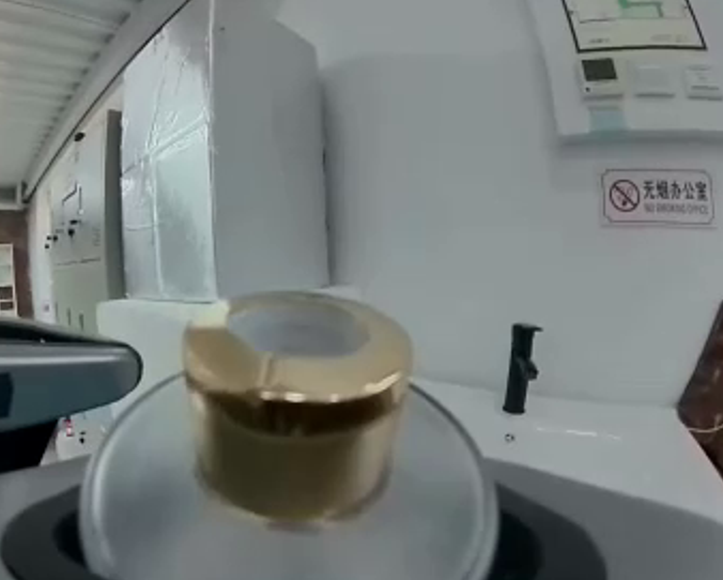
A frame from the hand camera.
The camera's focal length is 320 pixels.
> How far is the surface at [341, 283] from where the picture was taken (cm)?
86.8
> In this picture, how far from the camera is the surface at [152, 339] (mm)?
481
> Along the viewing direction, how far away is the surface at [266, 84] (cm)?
60.0
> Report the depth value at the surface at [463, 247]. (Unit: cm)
73.2
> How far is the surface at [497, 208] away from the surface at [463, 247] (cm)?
11.2
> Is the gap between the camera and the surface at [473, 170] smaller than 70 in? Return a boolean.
true
